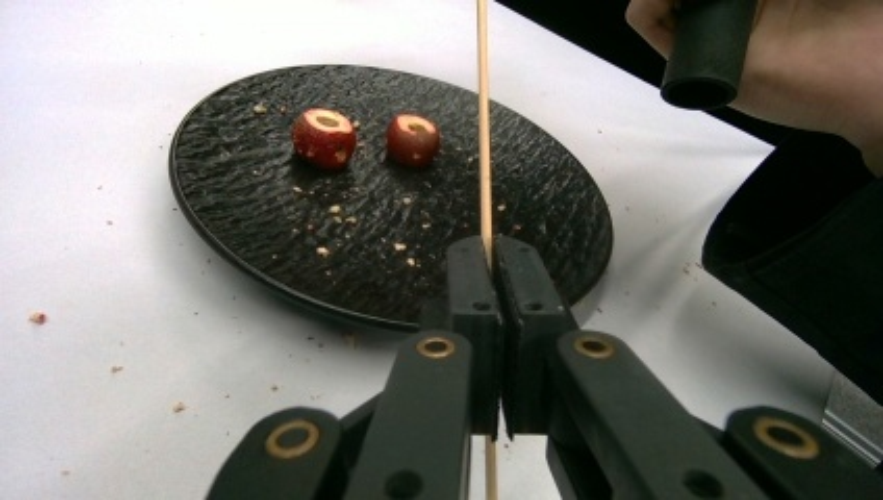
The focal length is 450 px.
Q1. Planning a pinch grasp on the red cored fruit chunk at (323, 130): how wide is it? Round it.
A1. About 3 cm

